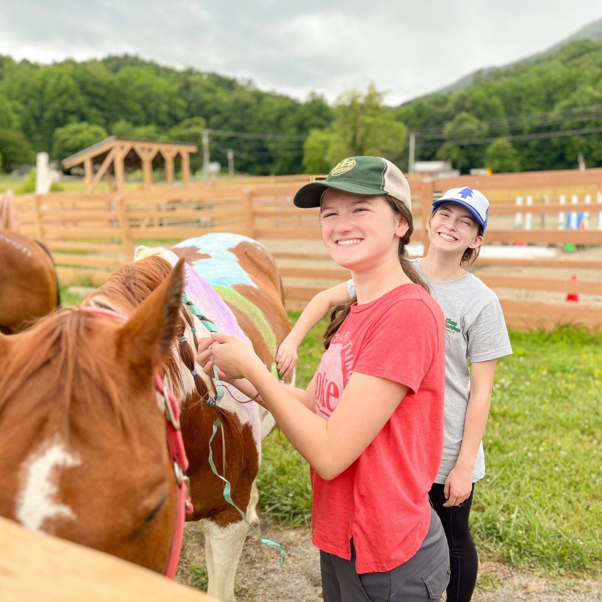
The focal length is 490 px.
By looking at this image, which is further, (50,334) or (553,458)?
(553,458)

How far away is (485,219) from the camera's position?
1.90 metres

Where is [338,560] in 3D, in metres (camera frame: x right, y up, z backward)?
(0.10, -0.69, -1.29)

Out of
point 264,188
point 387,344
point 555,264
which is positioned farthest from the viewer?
point 264,188

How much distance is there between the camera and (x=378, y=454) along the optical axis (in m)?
1.18

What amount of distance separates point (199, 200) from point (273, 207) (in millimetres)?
2466

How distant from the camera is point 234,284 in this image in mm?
2760

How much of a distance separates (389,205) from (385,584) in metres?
0.95

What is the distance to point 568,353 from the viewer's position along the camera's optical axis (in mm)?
5176

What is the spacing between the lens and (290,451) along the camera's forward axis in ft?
11.2

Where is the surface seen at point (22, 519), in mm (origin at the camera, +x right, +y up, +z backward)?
(-441, -346, -775)

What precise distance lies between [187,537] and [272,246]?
10.7m

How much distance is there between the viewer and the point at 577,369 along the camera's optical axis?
472cm

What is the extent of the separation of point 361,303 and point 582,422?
126 inches

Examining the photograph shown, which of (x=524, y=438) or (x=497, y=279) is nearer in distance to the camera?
(x=524, y=438)

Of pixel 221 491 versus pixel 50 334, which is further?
pixel 221 491

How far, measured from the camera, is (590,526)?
2.61m

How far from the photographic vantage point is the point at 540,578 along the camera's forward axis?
2.39 metres

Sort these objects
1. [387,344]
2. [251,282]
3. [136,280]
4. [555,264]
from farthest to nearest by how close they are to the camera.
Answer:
1. [555,264]
2. [251,282]
3. [136,280]
4. [387,344]

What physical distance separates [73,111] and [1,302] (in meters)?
75.4

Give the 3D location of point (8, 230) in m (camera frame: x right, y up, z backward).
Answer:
(-3.08, 0.74, -5.15)

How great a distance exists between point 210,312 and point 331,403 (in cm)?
68

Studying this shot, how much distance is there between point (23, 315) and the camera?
507cm
